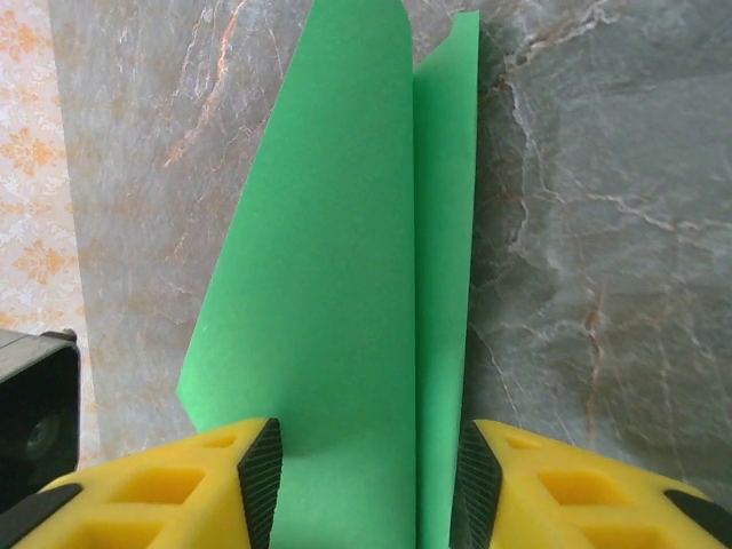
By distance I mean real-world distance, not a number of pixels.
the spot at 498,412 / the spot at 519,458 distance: 4.5 cm
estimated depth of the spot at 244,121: 19.9 cm
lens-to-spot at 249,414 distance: 10.3 cm
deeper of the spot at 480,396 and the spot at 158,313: the spot at 158,313
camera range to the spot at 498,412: 11.6 cm
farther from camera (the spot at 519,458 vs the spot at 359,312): the spot at 359,312
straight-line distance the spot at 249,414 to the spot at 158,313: 25.8 cm
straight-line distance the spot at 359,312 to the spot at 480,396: 4.3 cm
